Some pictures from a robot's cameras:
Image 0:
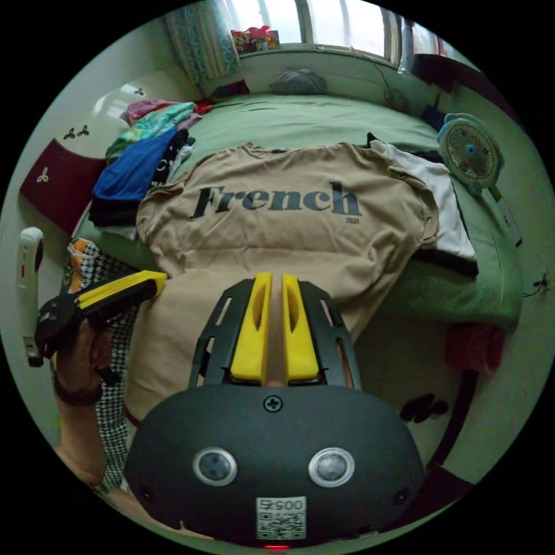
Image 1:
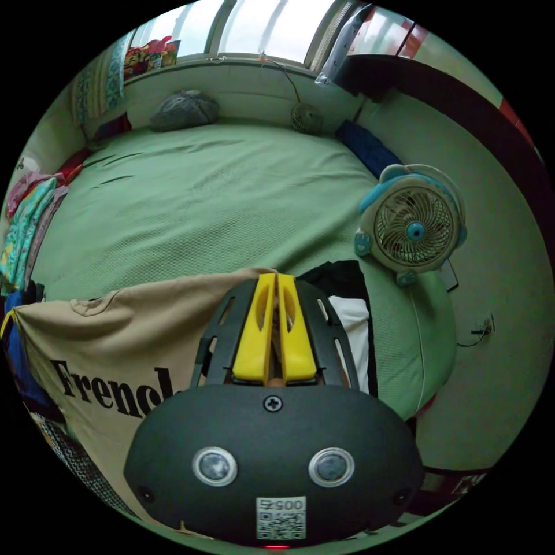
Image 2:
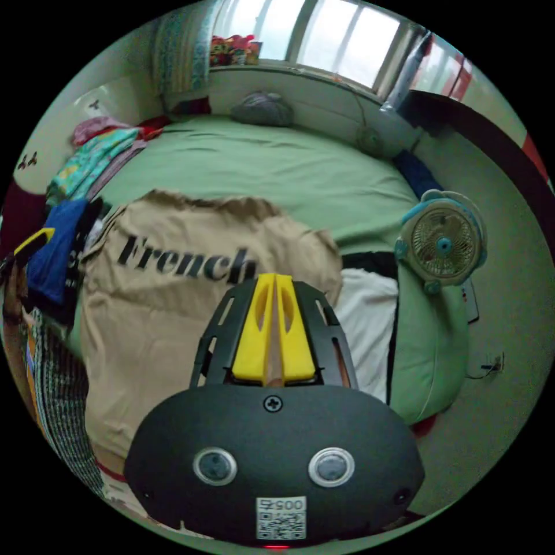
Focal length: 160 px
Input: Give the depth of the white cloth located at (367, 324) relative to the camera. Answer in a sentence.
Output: It's 30.5 centimetres away.
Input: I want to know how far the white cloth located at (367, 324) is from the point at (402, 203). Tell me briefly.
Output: About 74.9 centimetres.
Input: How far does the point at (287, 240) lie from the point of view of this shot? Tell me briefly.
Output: 34.3 centimetres, roughly.
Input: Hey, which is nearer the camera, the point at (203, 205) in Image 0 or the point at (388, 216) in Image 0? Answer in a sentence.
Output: The point at (388, 216) in Image 0 sits closer.
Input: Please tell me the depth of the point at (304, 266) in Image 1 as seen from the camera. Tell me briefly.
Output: Estimated at 35.0 centimetres.
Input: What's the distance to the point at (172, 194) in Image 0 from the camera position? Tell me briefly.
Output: Somewhere near 37.0 centimetres.
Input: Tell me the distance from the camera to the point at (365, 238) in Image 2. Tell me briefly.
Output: Estimated at 43.0 centimetres.
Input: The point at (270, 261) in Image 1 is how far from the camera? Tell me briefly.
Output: 33.3 centimetres.
